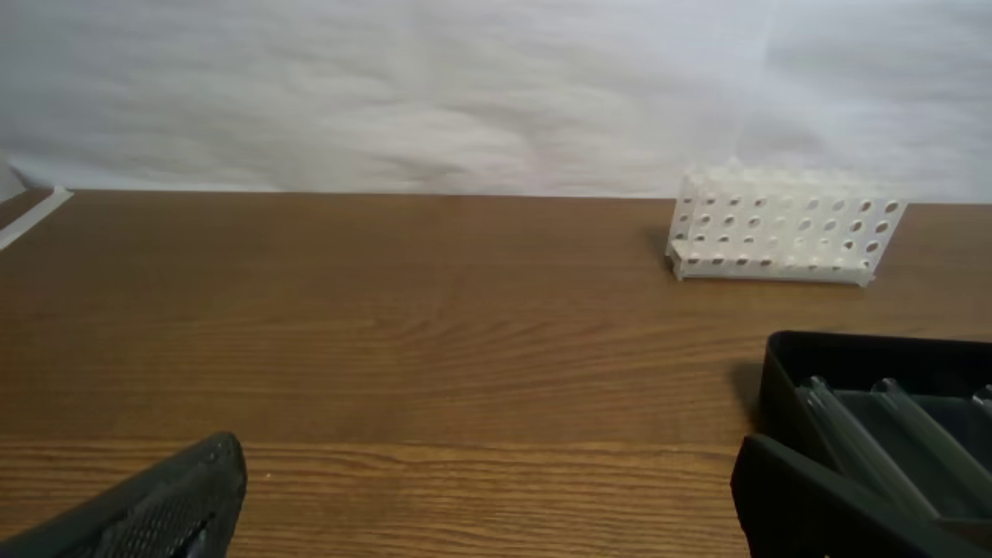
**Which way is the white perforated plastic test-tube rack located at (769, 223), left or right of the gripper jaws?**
Right

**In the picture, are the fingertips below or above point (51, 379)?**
Below

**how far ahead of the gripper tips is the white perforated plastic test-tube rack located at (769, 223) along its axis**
14 in

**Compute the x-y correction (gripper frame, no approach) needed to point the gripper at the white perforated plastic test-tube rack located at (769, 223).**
9 in right, 3 in down

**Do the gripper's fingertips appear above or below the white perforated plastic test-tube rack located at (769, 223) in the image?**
Below

